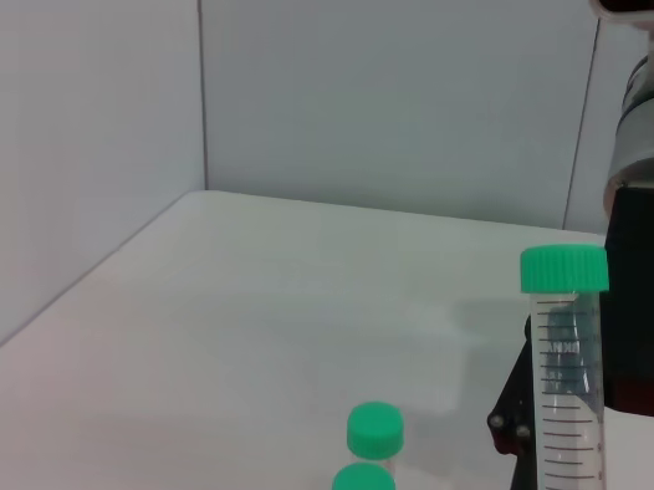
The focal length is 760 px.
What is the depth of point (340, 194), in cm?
78.7
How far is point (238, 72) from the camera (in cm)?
74.6
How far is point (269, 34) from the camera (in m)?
0.724
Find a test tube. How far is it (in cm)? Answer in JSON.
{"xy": [374, 420], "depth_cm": 27.4}
